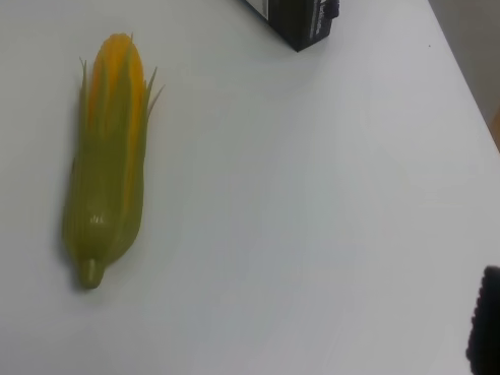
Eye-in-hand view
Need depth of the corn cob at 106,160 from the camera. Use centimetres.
38.1 cm

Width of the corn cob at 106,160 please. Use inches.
1.8 in

